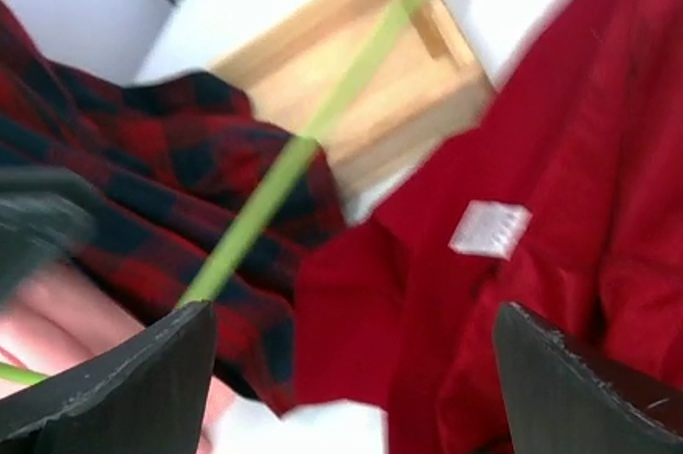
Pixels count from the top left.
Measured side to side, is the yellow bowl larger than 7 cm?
I can't find the yellow bowl in this picture.
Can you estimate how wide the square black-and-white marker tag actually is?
The camera can't see the square black-and-white marker tag from here.
